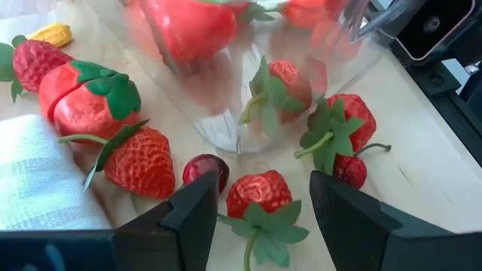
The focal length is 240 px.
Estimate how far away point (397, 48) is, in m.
0.168
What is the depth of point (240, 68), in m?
0.167
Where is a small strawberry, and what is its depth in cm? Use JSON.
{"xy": [258, 191], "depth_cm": 10.3}
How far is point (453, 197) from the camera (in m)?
0.131
